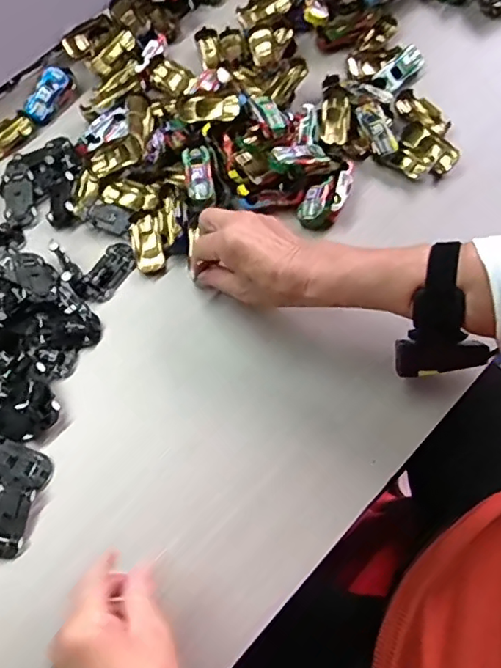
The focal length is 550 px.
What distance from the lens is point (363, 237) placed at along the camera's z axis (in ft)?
1.867

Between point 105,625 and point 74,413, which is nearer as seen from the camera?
point 105,625

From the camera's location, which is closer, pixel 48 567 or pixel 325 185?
pixel 48 567

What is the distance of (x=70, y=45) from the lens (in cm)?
64.8

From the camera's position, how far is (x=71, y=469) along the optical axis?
1.529 feet

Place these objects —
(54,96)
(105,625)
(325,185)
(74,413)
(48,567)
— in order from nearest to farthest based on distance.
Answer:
(105,625) < (48,567) < (74,413) < (325,185) < (54,96)

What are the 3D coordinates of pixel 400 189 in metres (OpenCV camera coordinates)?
(0.151, -0.145, 0.560)

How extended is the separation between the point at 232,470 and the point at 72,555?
14.5 centimetres

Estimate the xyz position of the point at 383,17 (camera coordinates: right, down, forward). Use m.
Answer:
(0.148, -0.353, 0.629)

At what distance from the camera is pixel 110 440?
47.5 cm

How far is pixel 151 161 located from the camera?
1.840ft

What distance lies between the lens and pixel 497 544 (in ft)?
1.229

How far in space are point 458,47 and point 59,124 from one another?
48.8cm

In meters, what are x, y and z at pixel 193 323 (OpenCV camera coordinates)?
(-0.053, -0.009, 0.510)

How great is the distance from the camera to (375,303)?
1.405 feet

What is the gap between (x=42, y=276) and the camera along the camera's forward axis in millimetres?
515

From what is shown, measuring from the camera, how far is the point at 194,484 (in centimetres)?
44.9

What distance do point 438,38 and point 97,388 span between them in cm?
59.1

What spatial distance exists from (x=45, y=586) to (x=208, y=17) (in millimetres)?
650

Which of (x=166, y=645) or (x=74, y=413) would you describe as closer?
(x=166, y=645)

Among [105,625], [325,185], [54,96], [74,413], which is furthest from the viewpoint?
[54,96]

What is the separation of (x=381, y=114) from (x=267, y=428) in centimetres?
34.0

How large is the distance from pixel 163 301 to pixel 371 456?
0.774 feet
